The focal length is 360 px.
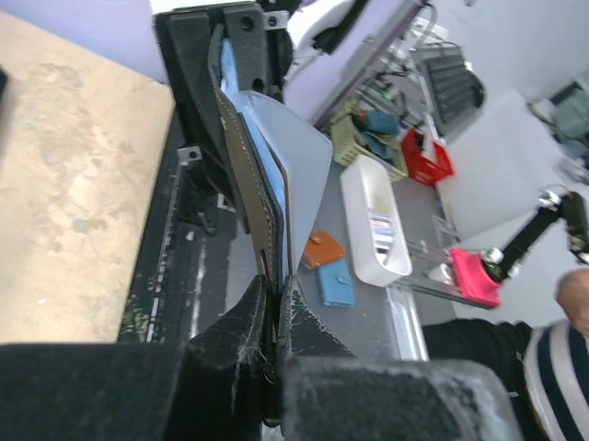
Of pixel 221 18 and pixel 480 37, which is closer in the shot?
pixel 221 18

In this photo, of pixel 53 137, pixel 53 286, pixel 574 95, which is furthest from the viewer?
pixel 574 95

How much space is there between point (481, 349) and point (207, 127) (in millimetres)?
1030

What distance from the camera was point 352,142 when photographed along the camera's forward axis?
0.929 meters

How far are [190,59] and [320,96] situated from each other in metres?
0.742

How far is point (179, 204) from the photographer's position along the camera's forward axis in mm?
639

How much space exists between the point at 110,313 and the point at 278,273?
0.449 m

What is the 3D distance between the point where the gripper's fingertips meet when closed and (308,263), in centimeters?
56.7

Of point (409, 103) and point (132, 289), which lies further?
point (409, 103)

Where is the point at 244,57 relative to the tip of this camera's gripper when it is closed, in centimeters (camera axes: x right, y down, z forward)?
(-2.2, -11.6, 4.6)

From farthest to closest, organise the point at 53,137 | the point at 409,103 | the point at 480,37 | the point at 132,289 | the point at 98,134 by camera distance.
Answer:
the point at 480,37
the point at 409,103
the point at 98,134
the point at 53,137
the point at 132,289

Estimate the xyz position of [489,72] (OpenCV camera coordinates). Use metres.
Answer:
(1.398, -1.116, 2.606)

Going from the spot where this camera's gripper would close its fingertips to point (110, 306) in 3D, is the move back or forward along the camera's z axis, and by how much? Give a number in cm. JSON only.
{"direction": "forward", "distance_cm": 34.6}

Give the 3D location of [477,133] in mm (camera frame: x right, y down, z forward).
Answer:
(1531, -775, 3055)

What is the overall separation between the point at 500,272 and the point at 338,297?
1.745 feet

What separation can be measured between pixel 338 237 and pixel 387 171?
0.965ft

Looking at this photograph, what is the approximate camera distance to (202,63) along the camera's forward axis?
0.634 feet

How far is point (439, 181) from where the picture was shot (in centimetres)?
329.2

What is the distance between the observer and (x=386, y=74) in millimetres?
825

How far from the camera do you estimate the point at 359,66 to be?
0.793m

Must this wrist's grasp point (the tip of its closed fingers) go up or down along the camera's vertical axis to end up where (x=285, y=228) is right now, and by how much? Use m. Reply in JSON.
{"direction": "up", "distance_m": 0.023}

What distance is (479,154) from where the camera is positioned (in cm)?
298.5

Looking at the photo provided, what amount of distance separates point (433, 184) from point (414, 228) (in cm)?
83.2

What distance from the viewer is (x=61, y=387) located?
3.1 centimetres

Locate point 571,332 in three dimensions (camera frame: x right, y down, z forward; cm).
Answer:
(73.4, 29.2, 95.1)

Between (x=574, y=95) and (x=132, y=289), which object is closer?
(x=132, y=289)

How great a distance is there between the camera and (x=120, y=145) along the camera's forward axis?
642 millimetres
